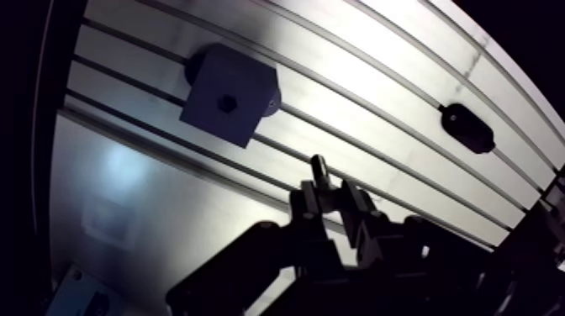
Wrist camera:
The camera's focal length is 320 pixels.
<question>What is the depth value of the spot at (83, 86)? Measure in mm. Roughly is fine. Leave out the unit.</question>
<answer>363</answer>
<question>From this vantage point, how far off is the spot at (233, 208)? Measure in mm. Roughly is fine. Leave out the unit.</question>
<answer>445</answer>
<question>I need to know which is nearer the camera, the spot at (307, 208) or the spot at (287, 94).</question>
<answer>spot at (307, 208)</answer>
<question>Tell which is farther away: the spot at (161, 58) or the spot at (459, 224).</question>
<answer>spot at (459, 224)</answer>
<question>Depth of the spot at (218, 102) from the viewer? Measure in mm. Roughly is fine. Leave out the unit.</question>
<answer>306</answer>
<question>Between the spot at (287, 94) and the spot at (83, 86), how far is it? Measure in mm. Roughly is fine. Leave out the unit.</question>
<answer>265</answer>
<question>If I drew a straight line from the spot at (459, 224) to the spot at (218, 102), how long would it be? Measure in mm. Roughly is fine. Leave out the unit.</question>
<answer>449</answer>
